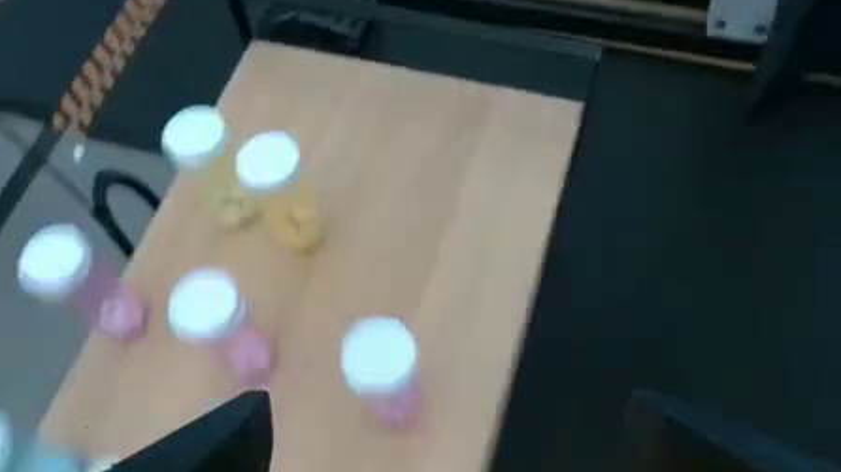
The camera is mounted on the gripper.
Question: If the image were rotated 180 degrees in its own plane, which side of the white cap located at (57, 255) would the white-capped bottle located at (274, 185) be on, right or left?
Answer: left

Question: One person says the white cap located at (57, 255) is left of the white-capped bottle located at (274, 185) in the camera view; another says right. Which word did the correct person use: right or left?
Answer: left

